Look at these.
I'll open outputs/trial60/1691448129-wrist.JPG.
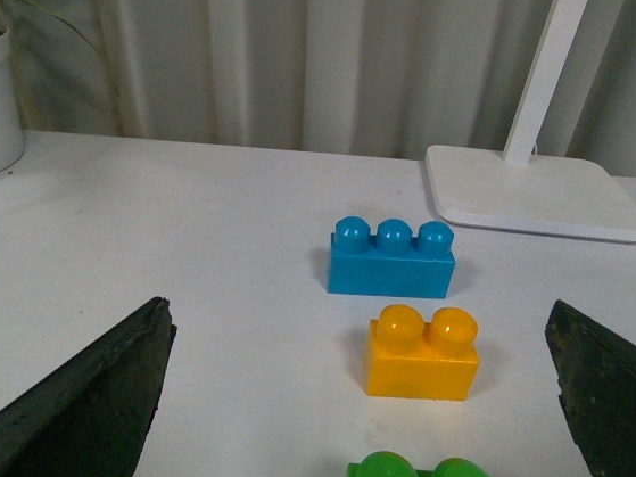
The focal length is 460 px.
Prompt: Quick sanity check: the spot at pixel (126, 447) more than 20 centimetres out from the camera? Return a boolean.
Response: False

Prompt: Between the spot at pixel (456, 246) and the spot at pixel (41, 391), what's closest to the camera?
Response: spot at pixel (41, 391)

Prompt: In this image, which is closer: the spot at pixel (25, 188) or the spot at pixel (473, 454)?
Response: spot at pixel (473, 454)

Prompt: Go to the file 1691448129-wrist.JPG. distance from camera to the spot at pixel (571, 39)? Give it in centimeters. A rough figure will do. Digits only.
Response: 48

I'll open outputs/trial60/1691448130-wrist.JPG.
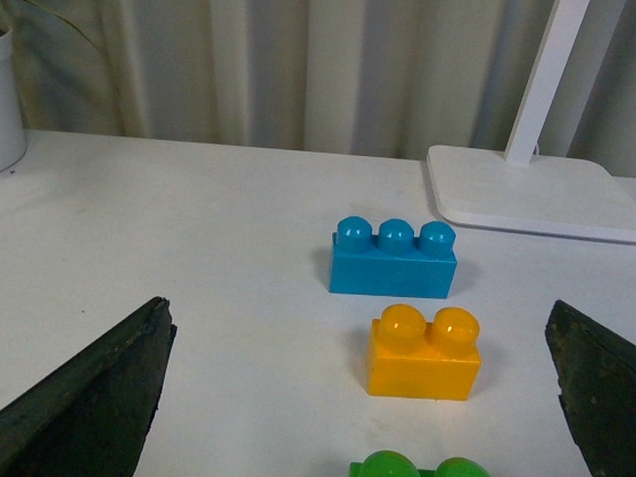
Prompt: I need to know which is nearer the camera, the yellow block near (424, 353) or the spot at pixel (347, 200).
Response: yellow block near (424, 353)

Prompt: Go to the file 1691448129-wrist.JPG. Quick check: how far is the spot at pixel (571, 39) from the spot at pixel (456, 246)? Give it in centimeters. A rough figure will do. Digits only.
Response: 26

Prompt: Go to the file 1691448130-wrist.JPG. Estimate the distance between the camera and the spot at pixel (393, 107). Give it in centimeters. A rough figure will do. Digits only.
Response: 66

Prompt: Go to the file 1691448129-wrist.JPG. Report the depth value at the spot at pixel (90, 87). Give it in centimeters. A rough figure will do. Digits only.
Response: 66

